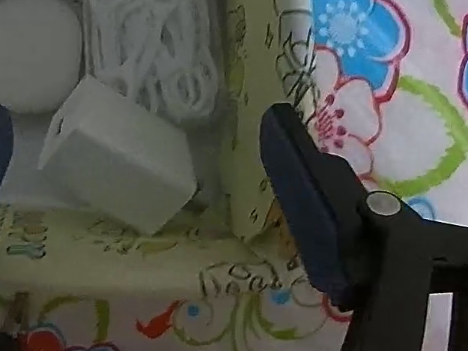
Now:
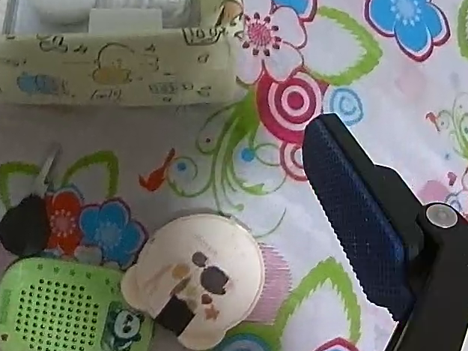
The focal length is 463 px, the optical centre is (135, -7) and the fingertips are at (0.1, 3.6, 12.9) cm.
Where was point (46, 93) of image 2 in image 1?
[3, 244]
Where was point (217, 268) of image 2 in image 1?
out of view
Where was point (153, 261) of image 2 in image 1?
out of view
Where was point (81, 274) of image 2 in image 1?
out of view
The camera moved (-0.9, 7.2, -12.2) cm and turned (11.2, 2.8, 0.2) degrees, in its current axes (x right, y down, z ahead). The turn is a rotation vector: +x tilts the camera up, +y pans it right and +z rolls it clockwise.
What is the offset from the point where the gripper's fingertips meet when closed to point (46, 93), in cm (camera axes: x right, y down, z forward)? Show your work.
Same point in image 1: (3, 244)
Lens distortion: too large to triangulate
Depth by eye: about 25.8 cm
Right of the camera: about -5.1 cm
Down from the camera: about 5.7 cm
Offset = (right, down, depth) - fingertips = (-5.1, 5.7, 25.8) - (0.1, 3.6, 12.9) = (-5.2, 2.1, 12.9) cm
Between the fingers? no
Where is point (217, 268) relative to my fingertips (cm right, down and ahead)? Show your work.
Same point in image 1: out of view, so can't triangulate
Depth by eye: about 22.3 cm
Right of the camera: about 4.6 cm
Down from the camera: about 15.3 cm
Offset = (right, down, depth) - fingertips = (4.6, 15.3, 22.3) - (0.1, 3.6, 12.9) = (4.5, 11.7, 9.4) cm
Between the fingers? no
